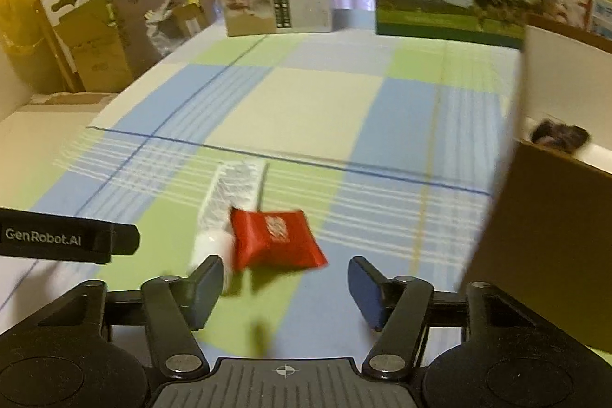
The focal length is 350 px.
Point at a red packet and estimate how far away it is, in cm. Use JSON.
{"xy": [268, 239], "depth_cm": 20.5}
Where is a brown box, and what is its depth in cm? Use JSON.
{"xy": [568, 240], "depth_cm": 11.6}
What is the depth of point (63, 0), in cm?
105.2
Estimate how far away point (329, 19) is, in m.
0.507
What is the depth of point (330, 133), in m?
0.325
